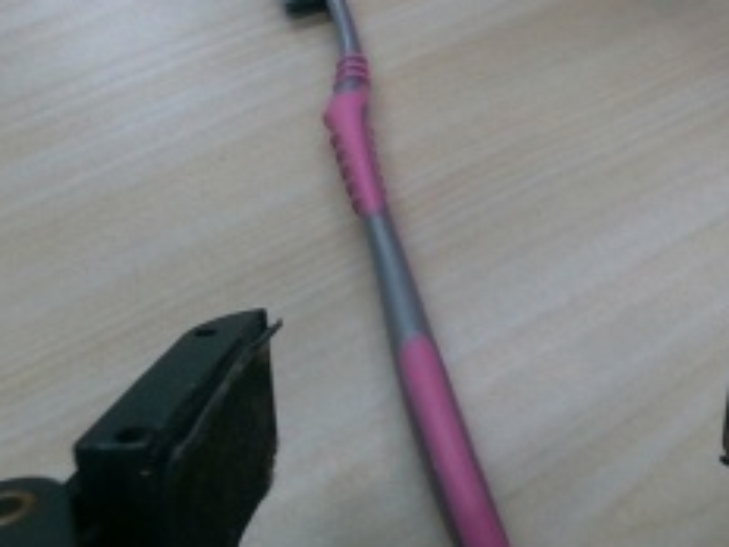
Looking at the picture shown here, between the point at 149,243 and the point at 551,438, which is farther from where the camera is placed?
the point at 149,243

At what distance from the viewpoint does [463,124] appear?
0.563ft

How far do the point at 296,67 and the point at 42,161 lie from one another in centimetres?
6.8

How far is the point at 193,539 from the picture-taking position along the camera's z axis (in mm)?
72

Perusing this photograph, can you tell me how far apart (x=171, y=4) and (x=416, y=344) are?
0.433 feet

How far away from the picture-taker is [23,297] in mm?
159

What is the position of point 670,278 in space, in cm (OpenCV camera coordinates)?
(6.8, 0.1, 14.3)

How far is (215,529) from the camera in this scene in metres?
0.078

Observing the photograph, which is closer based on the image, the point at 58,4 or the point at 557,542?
the point at 557,542

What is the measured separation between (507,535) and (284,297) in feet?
0.224

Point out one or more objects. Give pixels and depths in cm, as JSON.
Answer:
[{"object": "pink toothbrush", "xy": [388, 246], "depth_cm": 14.8}]

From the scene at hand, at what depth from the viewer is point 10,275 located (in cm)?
16.2

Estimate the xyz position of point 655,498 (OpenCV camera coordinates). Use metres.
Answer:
(0.054, 0.042, 0.120)

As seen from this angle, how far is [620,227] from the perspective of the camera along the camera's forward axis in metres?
0.151

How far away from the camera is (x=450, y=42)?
0.187m

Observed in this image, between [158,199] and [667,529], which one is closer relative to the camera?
[667,529]

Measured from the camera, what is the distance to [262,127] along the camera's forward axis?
17.8 cm

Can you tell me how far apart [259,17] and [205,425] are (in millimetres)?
152
